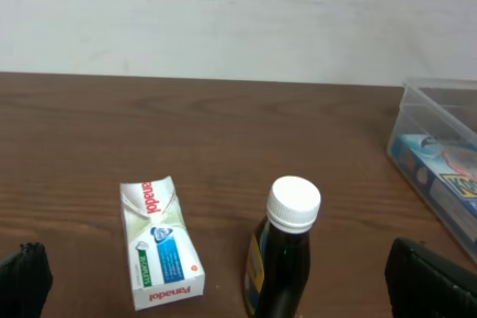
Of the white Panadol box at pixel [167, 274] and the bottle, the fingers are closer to the bottle.
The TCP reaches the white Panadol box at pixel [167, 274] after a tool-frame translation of 29 mm to the left, 126 mm down and 108 mm forward.
